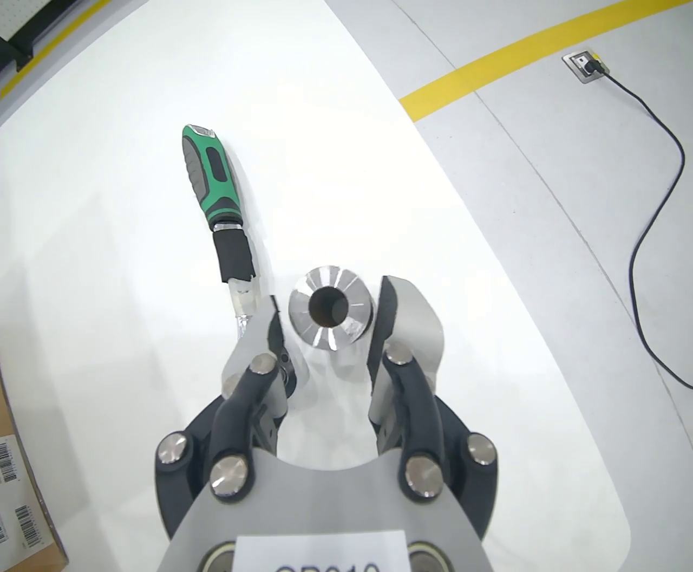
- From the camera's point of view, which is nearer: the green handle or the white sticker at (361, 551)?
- the white sticker
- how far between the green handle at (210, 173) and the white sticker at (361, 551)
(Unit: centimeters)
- 19.5 centimetres
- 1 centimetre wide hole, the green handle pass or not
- no
